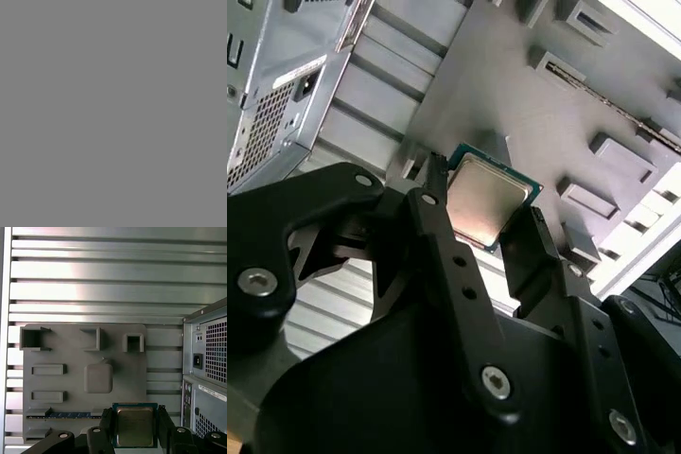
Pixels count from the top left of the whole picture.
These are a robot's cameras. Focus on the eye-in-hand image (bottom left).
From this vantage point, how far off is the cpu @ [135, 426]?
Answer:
Approximately 14.6 cm.
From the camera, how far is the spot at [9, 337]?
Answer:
Approximately 34.8 cm.
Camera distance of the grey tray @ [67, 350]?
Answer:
Approximately 33.5 cm.
